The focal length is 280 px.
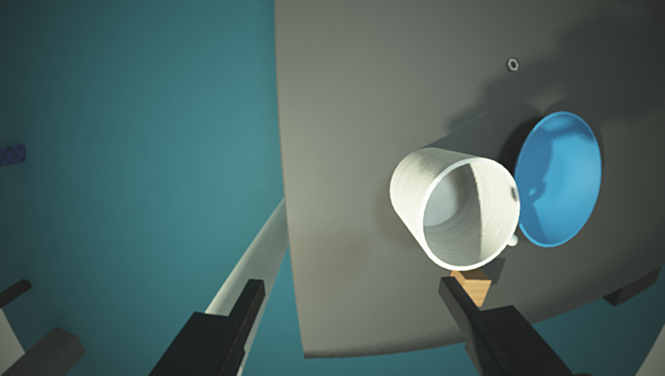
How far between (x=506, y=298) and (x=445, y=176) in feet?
0.68

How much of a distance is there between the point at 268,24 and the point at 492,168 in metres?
1.15

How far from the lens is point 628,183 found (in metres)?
0.28

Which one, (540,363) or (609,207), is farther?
(609,207)

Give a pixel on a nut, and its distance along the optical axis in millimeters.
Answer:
[513,63], 249 millimeters

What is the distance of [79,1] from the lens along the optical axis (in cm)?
94.1

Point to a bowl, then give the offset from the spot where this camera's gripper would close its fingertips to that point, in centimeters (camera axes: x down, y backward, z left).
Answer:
(557, 178), offset (-6.0, -14.4, -27.1)

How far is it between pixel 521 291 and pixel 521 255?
5.9cm

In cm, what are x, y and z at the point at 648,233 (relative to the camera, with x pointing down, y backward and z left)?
(9.0, -29.8, -62.9)

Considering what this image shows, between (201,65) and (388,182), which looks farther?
(201,65)

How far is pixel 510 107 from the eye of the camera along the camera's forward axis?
10.33 inches

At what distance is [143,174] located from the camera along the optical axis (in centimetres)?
116.4

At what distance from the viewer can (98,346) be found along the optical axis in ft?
4.75

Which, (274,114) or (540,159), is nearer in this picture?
(540,159)

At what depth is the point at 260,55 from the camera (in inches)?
41.75

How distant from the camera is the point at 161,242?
1.24 metres

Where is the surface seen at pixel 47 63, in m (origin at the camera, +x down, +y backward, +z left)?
(-0.809, -1.013, 1.844)

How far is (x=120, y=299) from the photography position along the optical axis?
1.33 m

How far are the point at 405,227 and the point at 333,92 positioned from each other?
15.7 cm

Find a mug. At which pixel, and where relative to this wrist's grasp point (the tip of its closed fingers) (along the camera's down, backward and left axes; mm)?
(456, 206), offset (-29, -150, -123)

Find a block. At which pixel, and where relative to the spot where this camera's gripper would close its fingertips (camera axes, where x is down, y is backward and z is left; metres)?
(474,283), offset (0.054, -0.136, -0.143)
